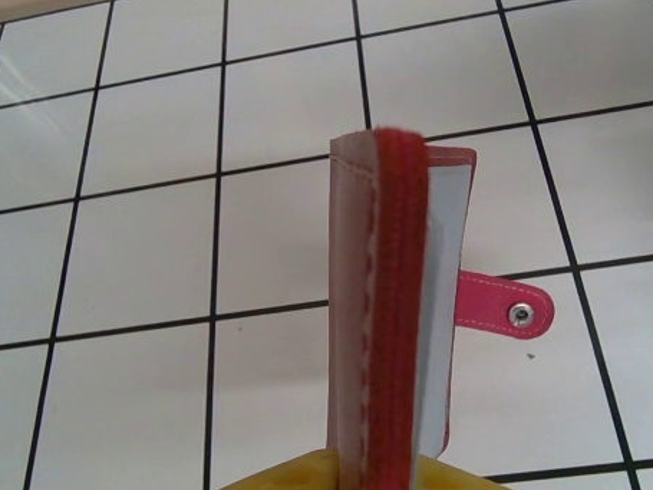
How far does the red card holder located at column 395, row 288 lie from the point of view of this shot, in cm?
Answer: Approximately 5.3 cm
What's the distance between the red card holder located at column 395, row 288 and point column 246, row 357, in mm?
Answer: Approximately 264 mm
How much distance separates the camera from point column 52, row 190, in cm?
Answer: Approximately 39.7 cm
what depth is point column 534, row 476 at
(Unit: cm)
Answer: Approximately 24.7 cm
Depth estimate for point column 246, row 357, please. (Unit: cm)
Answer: Approximately 30.7 cm
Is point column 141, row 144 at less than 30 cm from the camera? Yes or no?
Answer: No
